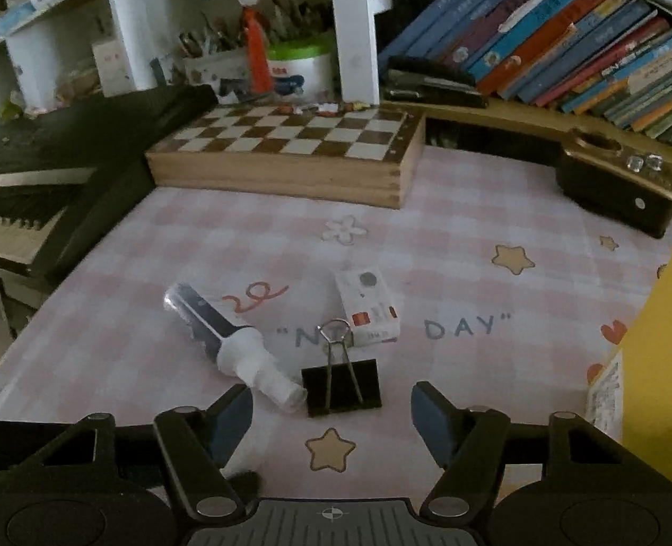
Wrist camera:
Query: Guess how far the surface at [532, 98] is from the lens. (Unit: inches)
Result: 17.0 inches
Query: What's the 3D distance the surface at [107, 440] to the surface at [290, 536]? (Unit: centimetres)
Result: 4.8 centimetres
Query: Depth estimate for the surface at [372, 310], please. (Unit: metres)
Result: 0.243 metres
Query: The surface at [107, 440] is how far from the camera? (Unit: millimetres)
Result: 68 millimetres
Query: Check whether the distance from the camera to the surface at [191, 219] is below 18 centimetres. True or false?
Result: false
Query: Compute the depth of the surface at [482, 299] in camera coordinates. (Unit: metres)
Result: 0.261 metres
